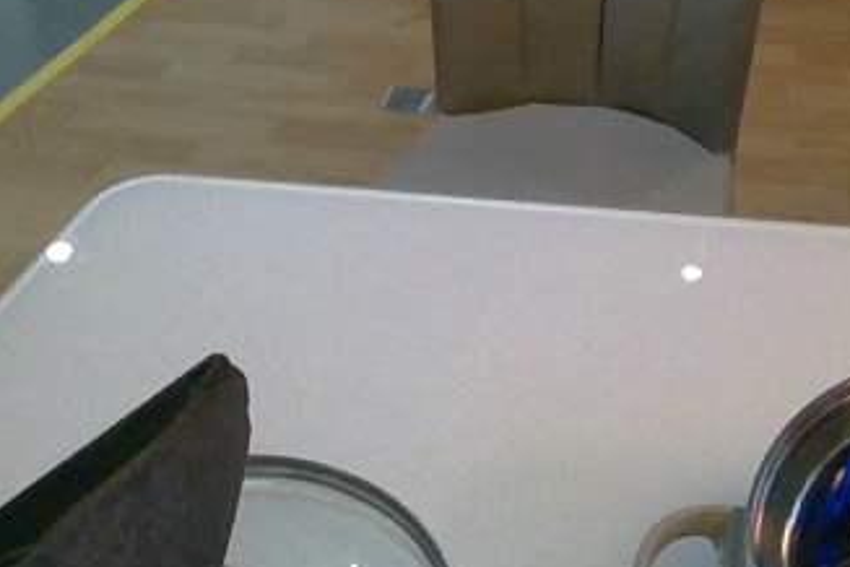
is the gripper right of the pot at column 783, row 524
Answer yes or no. No
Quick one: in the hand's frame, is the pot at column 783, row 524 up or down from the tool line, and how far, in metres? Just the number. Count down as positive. 0.222
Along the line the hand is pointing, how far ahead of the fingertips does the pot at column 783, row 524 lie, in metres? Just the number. 0.184
